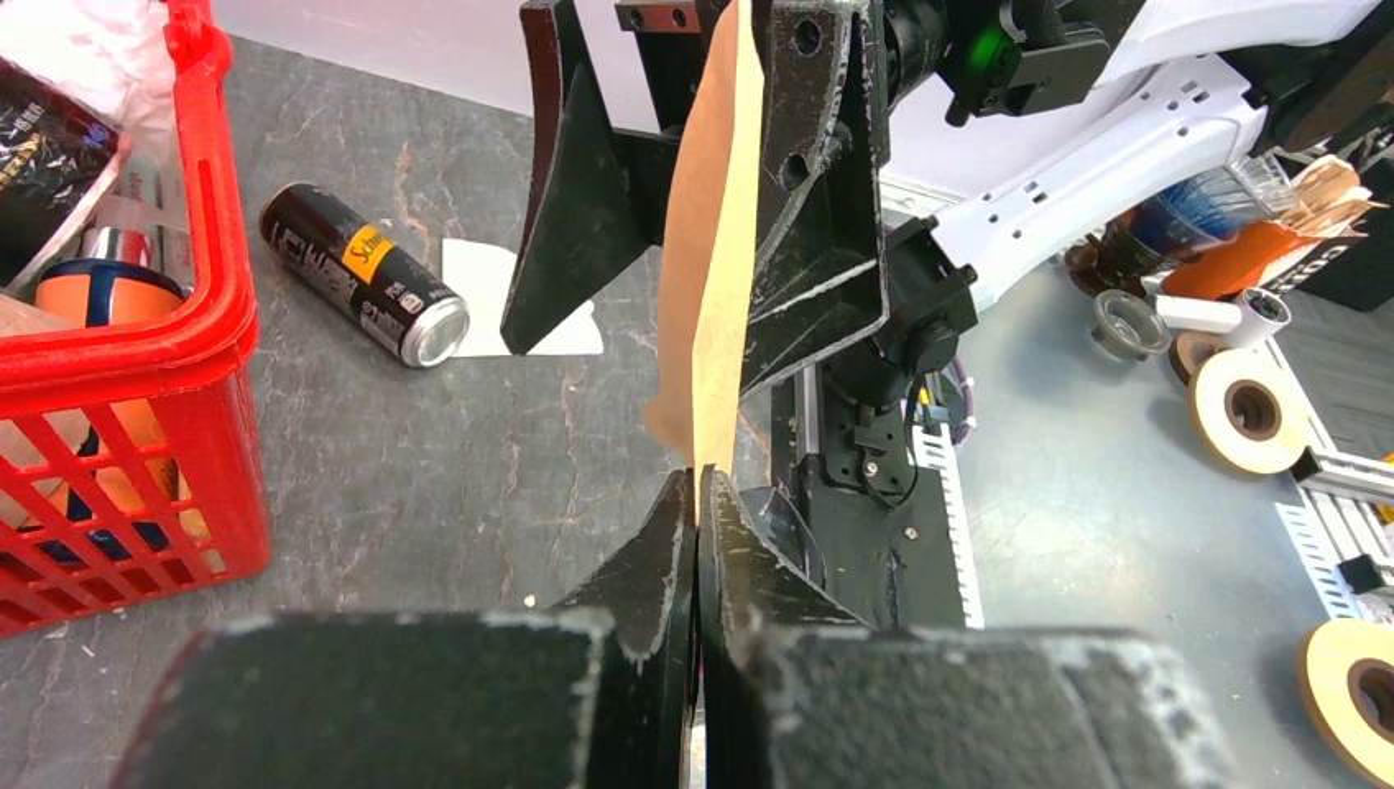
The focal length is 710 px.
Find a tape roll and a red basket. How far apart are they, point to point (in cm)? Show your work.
Tape roll: pixel (1246, 411), depth ≈ 68.1 cm
Red basket: pixel (166, 362), depth ≈ 19.4 cm
Gap in the image plane ≈ 67.2 cm
Depth gap = 68.1 − 19.4 = 48.7 cm
Total distance = √(gap in the image plane² + depth gap²) = √(67.2² + 48.7²) = 83.0 cm
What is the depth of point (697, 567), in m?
0.10
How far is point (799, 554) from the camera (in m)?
0.49
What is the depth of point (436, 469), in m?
0.45
